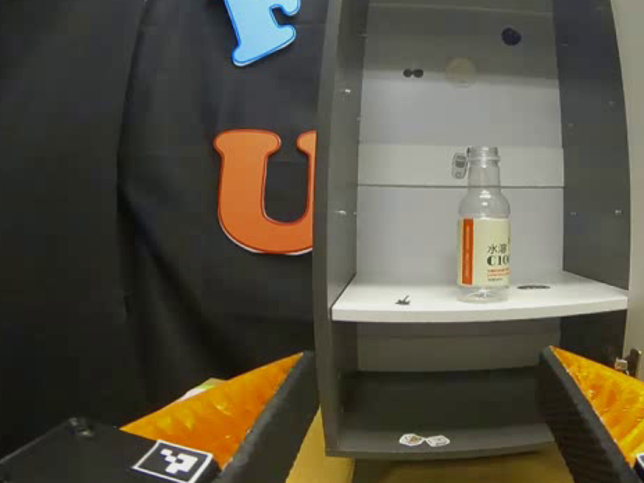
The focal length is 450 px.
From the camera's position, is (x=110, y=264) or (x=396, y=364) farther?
(x=110, y=264)

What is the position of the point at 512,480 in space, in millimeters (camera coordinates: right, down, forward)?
(243, 425, 536)

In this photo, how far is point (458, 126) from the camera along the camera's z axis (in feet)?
2.344

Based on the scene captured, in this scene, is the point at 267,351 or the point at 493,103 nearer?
the point at 493,103

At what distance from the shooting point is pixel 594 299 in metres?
0.453

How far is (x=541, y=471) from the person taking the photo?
1.775 feet

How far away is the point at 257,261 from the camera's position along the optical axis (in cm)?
99.6

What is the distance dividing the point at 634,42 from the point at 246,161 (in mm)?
810

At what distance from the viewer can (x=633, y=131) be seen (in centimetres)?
40.6

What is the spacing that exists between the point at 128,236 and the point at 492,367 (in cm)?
86.3

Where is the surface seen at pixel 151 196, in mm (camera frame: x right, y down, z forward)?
(-416, -103, 1020)

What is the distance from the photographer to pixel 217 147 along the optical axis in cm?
98.8

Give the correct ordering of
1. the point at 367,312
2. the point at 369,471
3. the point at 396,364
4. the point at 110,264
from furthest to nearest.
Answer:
the point at 110,264 → the point at 396,364 → the point at 369,471 → the point at 367,312

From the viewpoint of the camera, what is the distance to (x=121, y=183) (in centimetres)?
102.7

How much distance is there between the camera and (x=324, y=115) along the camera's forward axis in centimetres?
46.1

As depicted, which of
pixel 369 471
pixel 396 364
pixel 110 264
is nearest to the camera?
pixel 369 471

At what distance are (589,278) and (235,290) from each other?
738 millimetres

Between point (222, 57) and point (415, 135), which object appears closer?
point (415, 135)

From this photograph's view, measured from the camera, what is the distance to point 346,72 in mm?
544

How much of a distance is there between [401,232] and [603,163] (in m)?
0.363

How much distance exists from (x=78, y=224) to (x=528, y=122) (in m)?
0.969

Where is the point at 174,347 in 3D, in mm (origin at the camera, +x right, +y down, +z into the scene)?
(-387, 314, 1072)

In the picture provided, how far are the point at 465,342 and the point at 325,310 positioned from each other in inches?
14.25
